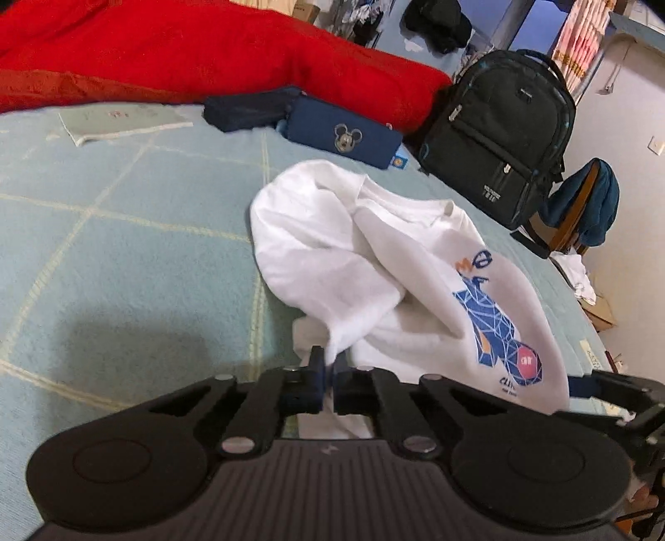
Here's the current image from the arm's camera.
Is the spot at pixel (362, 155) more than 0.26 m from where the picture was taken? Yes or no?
yes
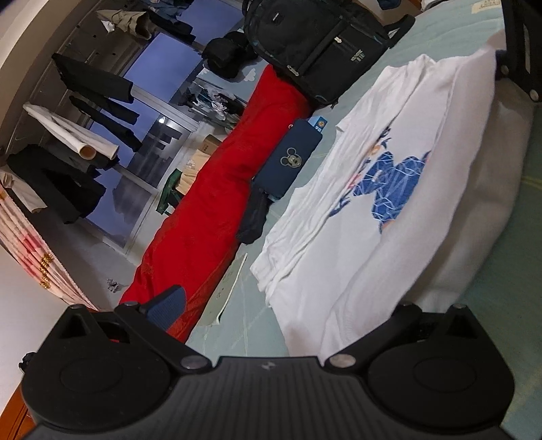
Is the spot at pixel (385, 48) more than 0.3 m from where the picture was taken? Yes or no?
yes
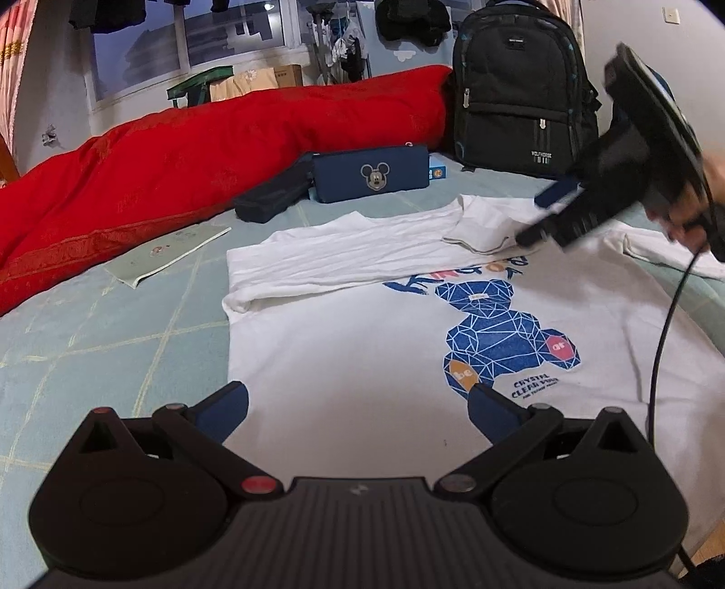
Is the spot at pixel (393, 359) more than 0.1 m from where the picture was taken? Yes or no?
yes
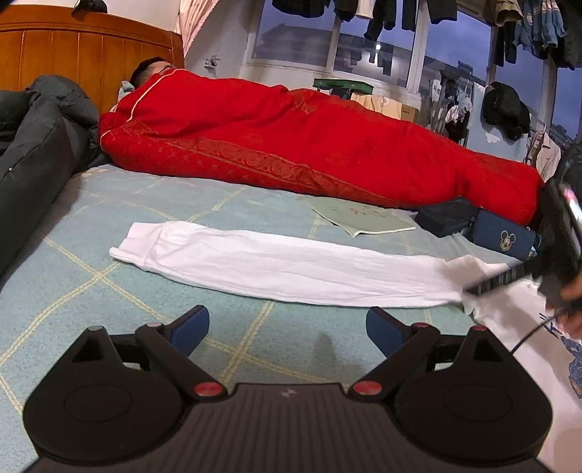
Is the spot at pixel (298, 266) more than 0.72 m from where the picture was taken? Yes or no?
no
